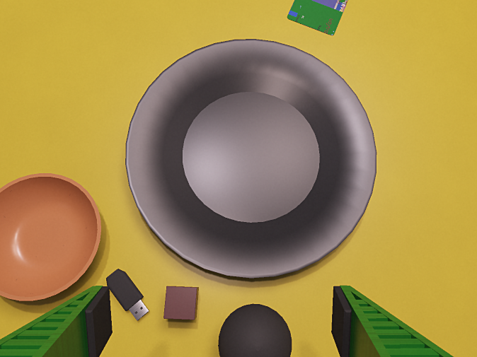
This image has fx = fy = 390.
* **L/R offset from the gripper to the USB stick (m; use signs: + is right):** -0.091
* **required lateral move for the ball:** right
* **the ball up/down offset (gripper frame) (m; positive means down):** 0.101
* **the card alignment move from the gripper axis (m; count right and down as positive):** (0.092, -0.165)
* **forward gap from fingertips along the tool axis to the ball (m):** 0.137
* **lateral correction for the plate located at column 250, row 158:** right
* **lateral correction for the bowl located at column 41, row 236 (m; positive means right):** -0.169
